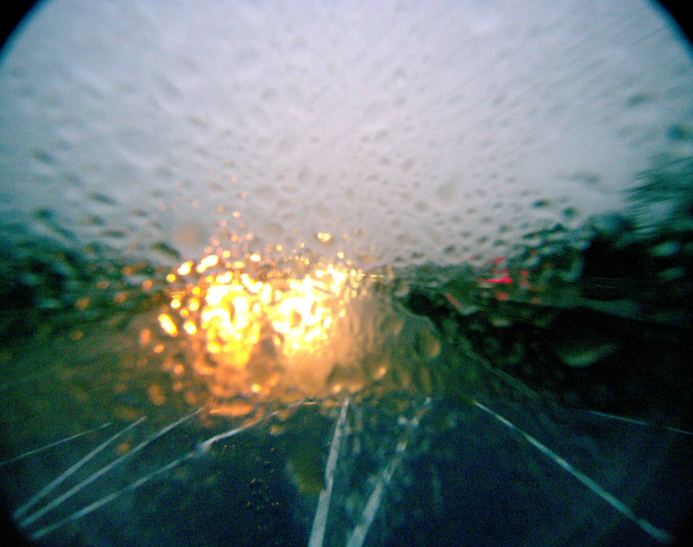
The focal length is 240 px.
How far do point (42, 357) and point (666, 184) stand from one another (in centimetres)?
4354

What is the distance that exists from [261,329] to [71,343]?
505 cm

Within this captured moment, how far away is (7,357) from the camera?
18.4 ft

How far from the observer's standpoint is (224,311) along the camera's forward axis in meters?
12.1

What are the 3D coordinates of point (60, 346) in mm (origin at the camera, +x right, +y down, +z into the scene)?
(-7537, 1853, 6381)

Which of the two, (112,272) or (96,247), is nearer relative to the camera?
(96,247)

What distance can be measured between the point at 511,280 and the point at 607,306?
48.2 feet

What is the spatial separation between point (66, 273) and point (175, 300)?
39.4 m

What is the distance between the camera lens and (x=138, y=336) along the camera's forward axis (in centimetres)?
730

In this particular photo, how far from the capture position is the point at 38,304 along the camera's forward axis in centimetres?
2213

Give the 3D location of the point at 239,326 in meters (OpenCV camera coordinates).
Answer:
(-3.66, 1.71, 8.25)

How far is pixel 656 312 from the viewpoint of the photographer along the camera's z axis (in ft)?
9.29

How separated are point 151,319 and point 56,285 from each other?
44.3 metres

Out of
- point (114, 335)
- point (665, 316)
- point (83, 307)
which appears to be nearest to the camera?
point (665, 316)

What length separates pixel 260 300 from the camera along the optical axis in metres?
17.0

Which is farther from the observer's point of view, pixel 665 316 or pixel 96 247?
pixel 96 247

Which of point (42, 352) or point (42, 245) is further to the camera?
point (42, 245)

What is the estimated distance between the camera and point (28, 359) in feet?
17.9

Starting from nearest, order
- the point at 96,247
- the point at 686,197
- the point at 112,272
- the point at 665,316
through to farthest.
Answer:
the point at 665,316, the point at 686,197, the point at 96,247, the point at 112,272

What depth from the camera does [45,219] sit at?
109 feet

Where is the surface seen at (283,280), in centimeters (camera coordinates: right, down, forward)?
(-1185, 86, 4479)

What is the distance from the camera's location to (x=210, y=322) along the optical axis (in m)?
9.12

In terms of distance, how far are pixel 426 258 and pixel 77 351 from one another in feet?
164
